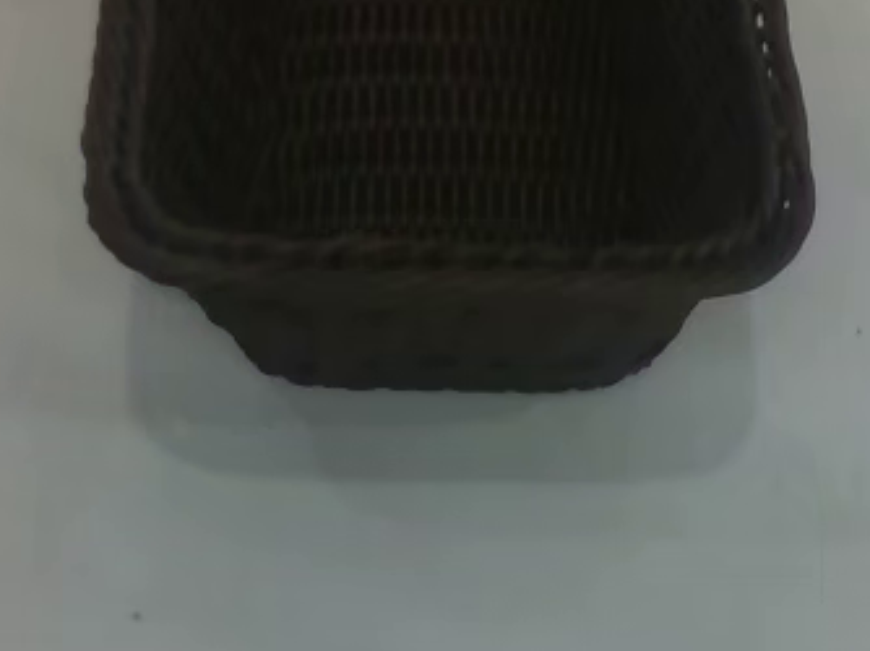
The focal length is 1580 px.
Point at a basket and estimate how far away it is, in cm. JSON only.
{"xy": [457, 115], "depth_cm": 56.4}
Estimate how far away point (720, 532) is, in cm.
49.0
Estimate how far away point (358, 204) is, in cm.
54.1
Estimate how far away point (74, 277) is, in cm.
52.0
